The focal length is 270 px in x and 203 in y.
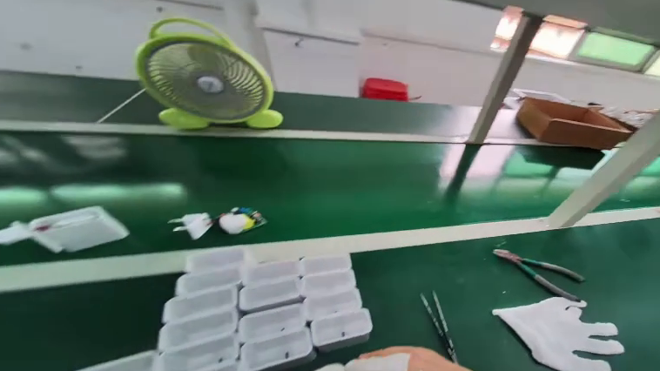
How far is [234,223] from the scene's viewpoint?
0.481 m

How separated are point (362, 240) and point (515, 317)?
256 millimetres

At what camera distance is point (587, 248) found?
37.6 cm

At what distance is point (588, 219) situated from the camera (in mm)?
434

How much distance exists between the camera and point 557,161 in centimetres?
82.8

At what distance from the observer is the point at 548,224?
17.32 inches

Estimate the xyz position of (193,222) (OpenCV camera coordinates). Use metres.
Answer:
(-0.180, 0.073, 0.480)

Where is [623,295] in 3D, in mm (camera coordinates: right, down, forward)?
(449, 233, 287)

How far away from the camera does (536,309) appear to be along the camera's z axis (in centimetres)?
29.0

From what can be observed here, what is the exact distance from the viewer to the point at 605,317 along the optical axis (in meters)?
0.260

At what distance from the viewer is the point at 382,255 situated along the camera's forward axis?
0.388 meters

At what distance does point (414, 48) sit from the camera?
66.29 inches

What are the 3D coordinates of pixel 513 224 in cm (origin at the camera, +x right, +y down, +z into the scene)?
(35.9, 10.3, 46.3)
